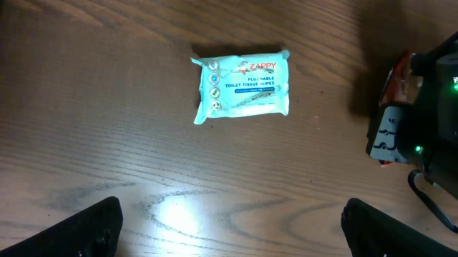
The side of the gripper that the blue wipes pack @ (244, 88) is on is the right.
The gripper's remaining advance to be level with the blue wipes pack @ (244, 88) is 19.7 centimeters.
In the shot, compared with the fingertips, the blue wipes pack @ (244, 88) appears higher.
